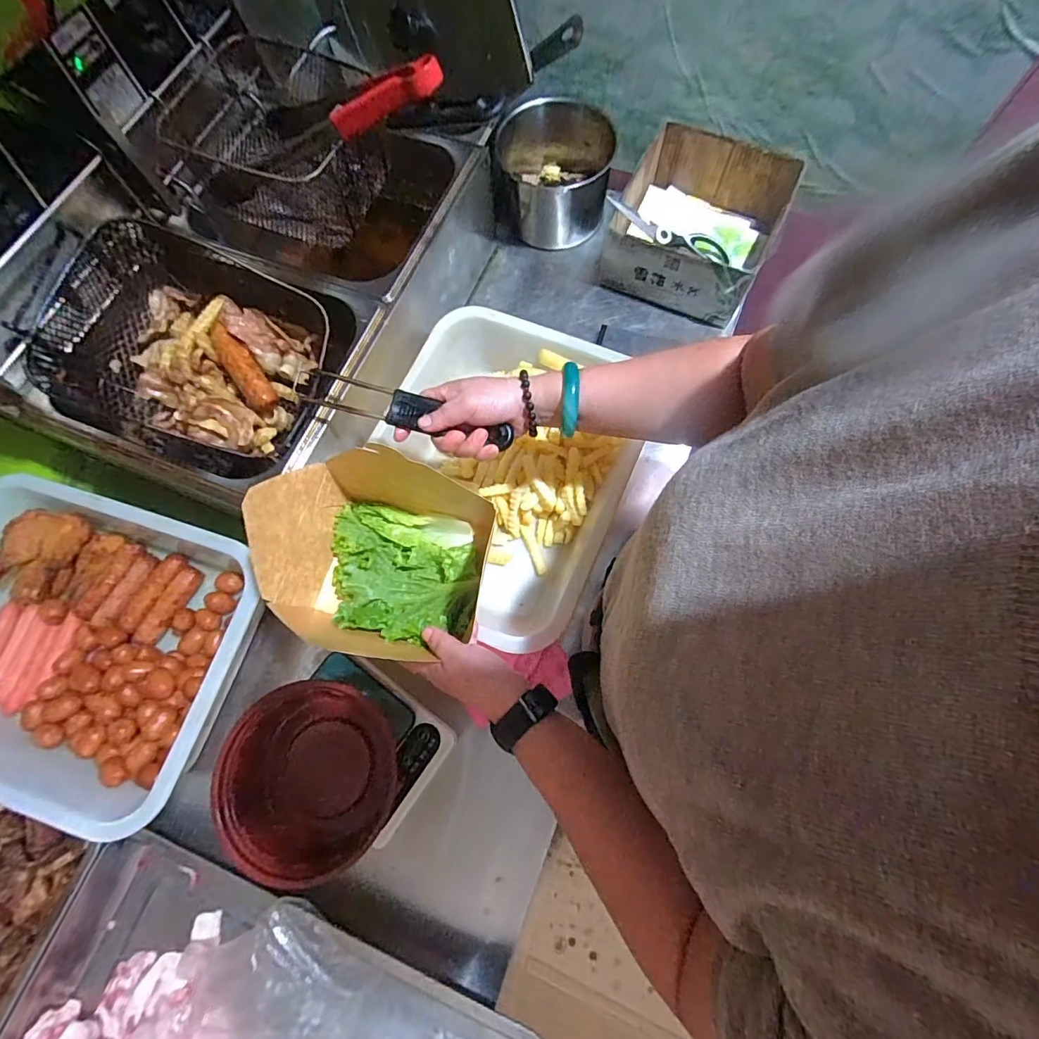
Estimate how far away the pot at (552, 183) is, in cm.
73.7
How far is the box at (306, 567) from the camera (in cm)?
44.1
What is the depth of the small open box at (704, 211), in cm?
68.7
